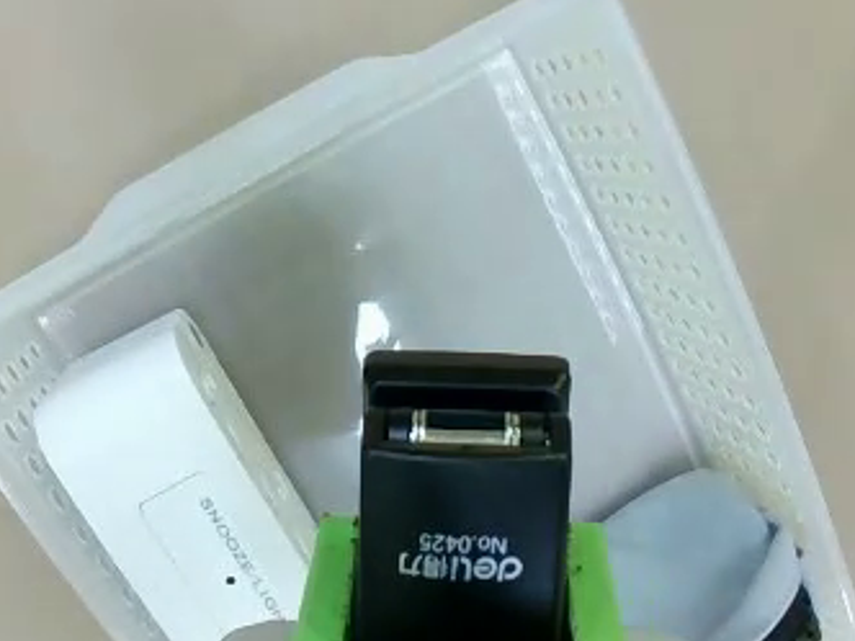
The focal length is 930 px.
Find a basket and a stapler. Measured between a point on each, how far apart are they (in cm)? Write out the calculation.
Basket: pixel (614, 155), depth ≈ 28.3 cm
Stapler: pixel (462, 482), depth ≈ 11.2 cm
Difference across the image ≈ 8.8 cm
Depth difference = 28.3 - 11.2 = 17.1 cm
Total distance = √(difference across the image² + depth difference²) = √(8.8² + 17.1²) = 19.2 cm
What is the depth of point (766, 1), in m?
0.327
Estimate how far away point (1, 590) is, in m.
0.319
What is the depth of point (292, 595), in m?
0.255
